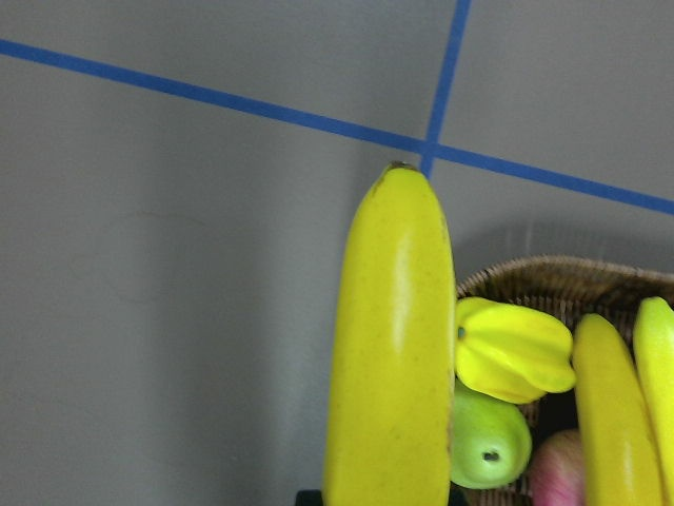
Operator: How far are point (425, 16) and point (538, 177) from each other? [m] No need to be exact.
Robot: About 0.15 m.
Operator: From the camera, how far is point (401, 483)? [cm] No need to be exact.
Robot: About 13 cm.
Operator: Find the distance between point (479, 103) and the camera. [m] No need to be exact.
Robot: About 0.36 m.
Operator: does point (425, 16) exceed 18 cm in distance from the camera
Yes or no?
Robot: Yes.
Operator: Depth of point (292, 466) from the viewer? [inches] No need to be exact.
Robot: About 16 in.
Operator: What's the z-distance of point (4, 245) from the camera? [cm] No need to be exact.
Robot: About 38 cm.
